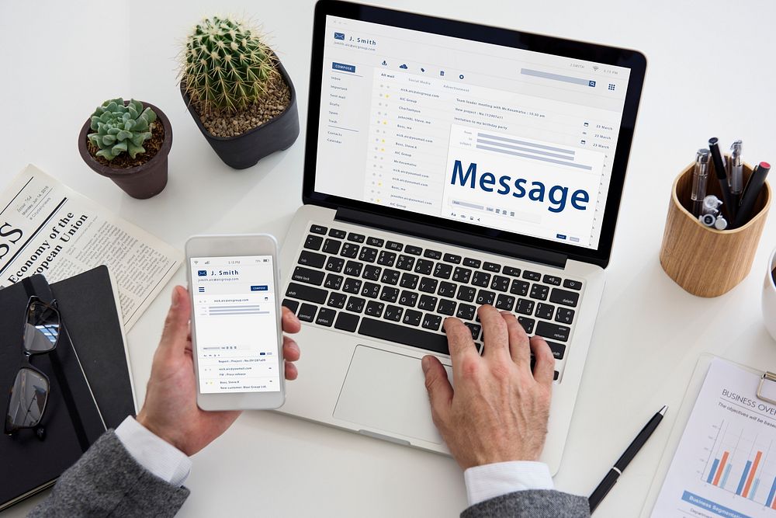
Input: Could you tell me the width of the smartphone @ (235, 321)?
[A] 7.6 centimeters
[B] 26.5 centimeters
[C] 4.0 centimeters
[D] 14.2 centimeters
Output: A
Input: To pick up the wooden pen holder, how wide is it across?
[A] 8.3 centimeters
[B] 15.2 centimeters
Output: A
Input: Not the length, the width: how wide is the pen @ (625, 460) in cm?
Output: 1.0 centimeters
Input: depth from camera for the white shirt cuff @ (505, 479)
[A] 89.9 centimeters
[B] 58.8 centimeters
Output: A
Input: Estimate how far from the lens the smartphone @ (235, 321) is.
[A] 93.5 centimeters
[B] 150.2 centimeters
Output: A
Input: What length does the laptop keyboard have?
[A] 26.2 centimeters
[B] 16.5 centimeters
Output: A
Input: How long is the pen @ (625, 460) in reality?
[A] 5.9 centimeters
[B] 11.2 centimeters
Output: B
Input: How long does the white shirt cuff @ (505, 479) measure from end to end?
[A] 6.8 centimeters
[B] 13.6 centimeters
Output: A
